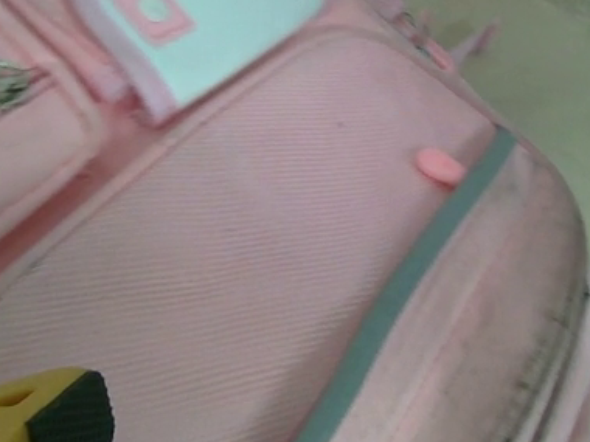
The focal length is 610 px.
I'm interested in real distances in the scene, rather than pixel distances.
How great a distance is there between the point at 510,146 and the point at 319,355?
145 mm

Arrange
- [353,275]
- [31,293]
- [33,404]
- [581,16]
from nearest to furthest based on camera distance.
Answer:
[33,404] → [31,293] → [353,275] → [581,16]

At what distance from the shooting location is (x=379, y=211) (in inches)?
9.63

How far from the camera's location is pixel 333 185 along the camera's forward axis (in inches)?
9.36

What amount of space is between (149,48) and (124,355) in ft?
0.369

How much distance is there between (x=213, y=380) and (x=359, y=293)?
0.208 ft

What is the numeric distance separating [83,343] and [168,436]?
0.118ft

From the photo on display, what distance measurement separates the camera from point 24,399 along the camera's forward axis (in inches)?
3.37

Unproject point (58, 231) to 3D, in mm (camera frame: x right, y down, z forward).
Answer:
(-70, 3, 188)

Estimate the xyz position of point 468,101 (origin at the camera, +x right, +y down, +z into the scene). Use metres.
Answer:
(0.087, -0.060, 0.295)

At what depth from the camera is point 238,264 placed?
21.2 centimetres

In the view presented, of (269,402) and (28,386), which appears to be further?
(269,402)

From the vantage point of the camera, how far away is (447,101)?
28.6 centimetres

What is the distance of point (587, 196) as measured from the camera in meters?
0.445

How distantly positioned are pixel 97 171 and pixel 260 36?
3.54 inches

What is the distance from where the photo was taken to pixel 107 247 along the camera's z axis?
7.63 inches

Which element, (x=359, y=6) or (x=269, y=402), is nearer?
(x=269, y=402)

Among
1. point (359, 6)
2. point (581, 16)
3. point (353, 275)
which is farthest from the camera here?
point (581, 16)

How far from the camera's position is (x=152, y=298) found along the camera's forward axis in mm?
195

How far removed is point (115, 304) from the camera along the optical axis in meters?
0.189

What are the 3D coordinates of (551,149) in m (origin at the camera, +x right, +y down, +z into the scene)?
(0.195, -0.054, 0.445)

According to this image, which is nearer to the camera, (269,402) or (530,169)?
(269,402)
